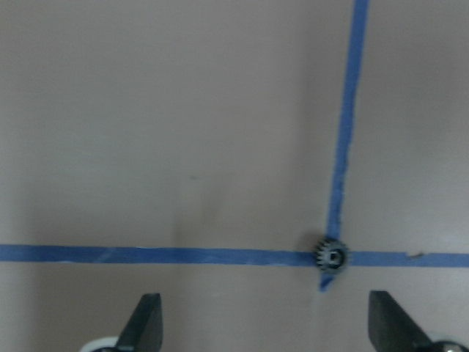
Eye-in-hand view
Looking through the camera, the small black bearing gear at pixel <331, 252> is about 21.9 centimeters away.
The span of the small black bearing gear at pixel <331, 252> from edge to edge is 2.4 centimeters.
